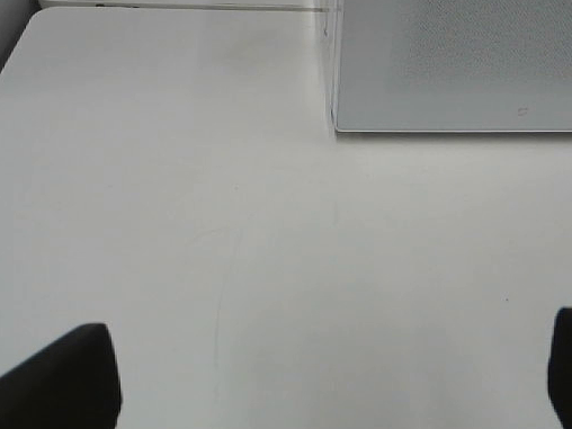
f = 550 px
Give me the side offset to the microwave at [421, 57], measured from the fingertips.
79 mm right
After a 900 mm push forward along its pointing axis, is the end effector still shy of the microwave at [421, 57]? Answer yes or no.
no
